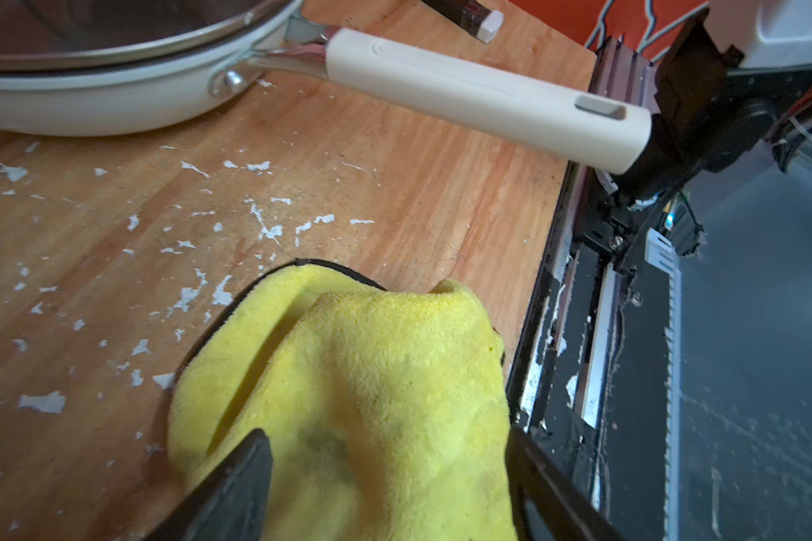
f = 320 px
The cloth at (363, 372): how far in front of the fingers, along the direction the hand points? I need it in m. 0.050m
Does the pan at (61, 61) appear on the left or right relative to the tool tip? left
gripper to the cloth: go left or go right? left
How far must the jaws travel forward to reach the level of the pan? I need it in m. 0.111m
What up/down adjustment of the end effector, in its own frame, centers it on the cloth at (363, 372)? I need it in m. 0.023m down
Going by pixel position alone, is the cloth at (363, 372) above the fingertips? yes
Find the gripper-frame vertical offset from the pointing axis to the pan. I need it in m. 0.100m up
